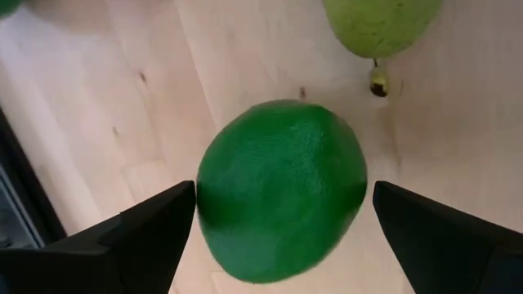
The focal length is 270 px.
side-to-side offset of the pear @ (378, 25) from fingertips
right by 23 millimeters
